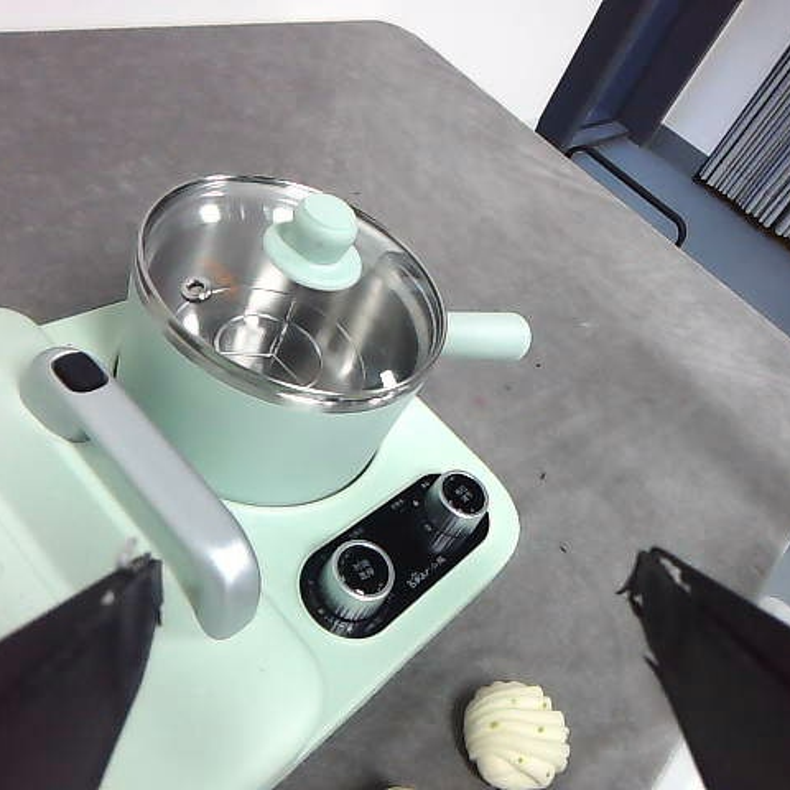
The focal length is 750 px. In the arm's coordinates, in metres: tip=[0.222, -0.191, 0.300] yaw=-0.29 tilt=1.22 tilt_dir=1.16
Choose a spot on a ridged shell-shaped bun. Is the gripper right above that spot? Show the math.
Ridged shell-shaped bun: at (517, 748)
Spot straight below the gripper: below the picture
Gap right in the picture: about 0.147 m
Gap up in the picture: about 0.096 m
Picture right, in the arm's axes = (cos(yaw), sin(yaw)) = (cos(-0.29), sin(-0.29)) = (0.958, -0.286)
Picture up, in the arm's axes = (-sin(yaw), cos(yaw)) = (0.286, 0.958)
Move = gap right * picture right + gap up * picture up = 0.147 * (0.958, -0.286) + 0.096 * (0.286, 0.958) = (0.168, 0.050) m
New position = tip + move = (0.222, -0.191) + (0.168, 0.050) = (0.390, -0.141) m
Length of the move = sqrt(0.168^2 + 0.050^2) = 0.175 m
Lined up (within 0.02 m)? 0.175 >= 0.02, so no
